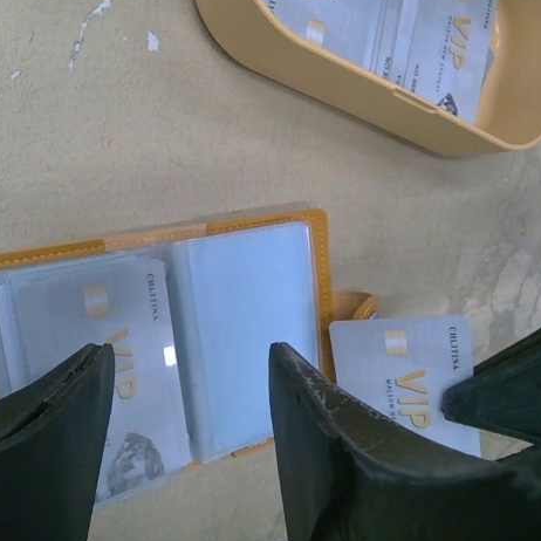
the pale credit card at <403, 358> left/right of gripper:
right
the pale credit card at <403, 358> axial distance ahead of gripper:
2.9cm
